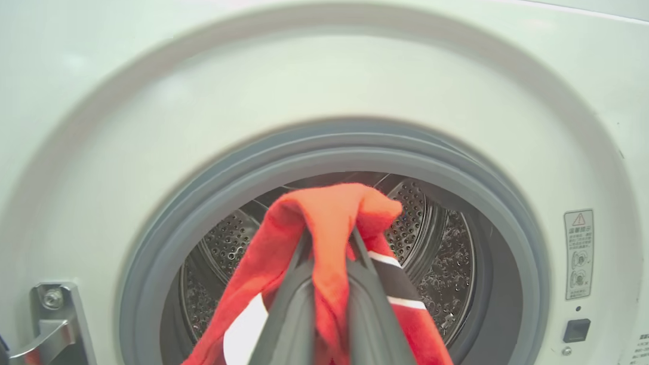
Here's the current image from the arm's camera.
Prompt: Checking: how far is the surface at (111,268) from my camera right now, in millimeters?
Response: 149 mm

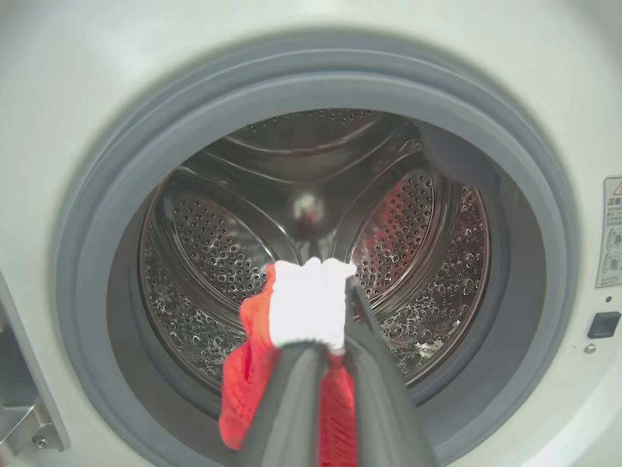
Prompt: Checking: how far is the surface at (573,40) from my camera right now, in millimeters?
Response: 124 mm

